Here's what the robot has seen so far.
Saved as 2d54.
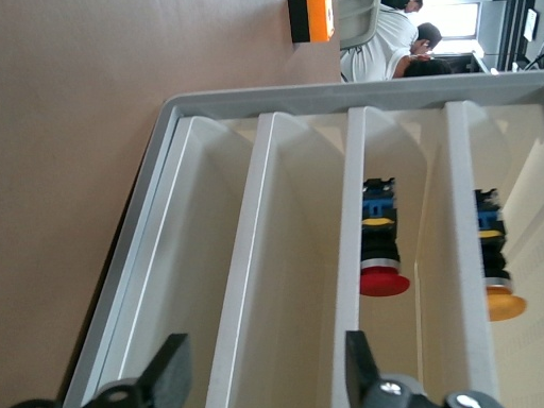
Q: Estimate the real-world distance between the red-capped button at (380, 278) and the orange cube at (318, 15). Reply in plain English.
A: Approximately 0.581 m.
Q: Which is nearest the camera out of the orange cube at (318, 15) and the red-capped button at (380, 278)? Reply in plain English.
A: The nearer one is the red-capped button.
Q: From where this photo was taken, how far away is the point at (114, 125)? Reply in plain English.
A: Looks like 0.274 m.
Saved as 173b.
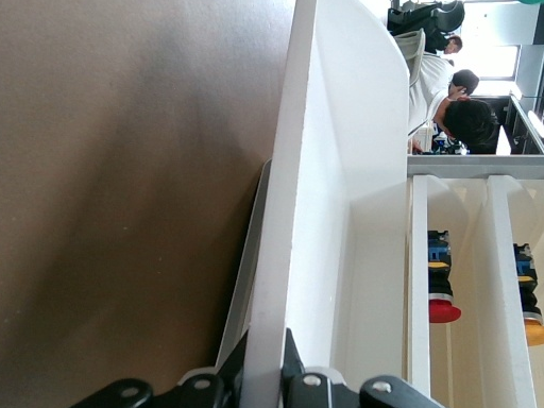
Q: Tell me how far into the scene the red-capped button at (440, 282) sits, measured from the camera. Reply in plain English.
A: Depth: 0.350 m.
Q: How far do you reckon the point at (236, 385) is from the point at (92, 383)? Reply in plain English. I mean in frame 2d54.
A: approx 0.083 m
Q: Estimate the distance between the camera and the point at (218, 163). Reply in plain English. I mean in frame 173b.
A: Close to 0.325 m.
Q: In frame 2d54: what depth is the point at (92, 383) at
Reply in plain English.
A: 0.244 m, roughly.
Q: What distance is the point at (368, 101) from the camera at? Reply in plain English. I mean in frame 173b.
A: It's about 0.305 m away.
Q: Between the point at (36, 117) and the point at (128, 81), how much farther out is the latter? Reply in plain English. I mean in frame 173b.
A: 0.048 m behind.
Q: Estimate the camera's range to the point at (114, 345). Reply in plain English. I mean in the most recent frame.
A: Roughly 0.229 m from the viewpoint.
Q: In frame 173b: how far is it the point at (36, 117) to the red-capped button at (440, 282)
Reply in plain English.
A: They're about 0.318 m apart.
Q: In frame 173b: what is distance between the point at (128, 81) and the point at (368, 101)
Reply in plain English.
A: Best guess: 0.172 m.
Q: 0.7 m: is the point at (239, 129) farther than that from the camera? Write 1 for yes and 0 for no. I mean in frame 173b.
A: 0
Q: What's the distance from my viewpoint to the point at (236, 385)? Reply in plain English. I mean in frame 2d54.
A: About 0.238 m from the camera.
